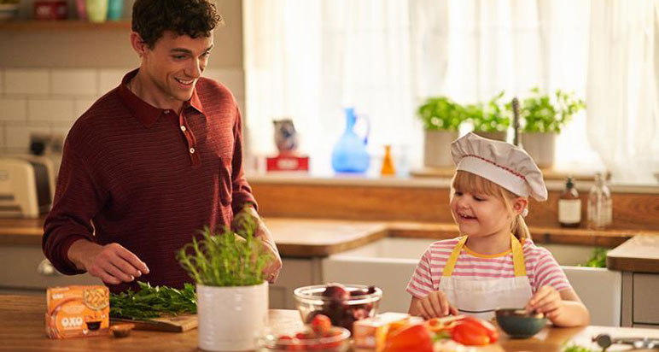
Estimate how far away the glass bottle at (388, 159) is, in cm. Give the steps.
Edge pixels: (387, 144), (387, 176)
Actual span ≈ 13.6 cm
Apparent span = 176 - 144 = 32 px
Focal length ≈ 1030 px
Depth = focal length × actual span / apparent span = 1030 × 13.6 / 32 = 437.8 cm
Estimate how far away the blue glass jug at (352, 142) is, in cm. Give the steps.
Edge pixels: (350, 107), (350, 174)
Actual span ≈ 28.4 cm
Apparent span = 174 - 107 = 67 px
Depth = focal length × actual span / apparent span = 1030 × 28.4 / 67 = 436.6 cm
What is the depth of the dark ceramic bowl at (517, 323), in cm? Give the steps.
Edge pixels: (495, 319), (547, 320)
Actual span ≈ 10.3 cm
Apparent span = √((547 - 495)² + (320 - 319)²) = 52 px
Depth = focal length × actual span / apparent span = 1030 × 10.3 / 52 = 204.0 cm
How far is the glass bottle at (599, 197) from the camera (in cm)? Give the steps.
Edge pixels: (599, 173), (599, 229)
Actual span ≈ 20.7 cm
Apparent span = 229 - 173 = 56 px
Depth = focal length × actual span / apparent span = 1030 × 20.7 / 56 = 380.7 cm
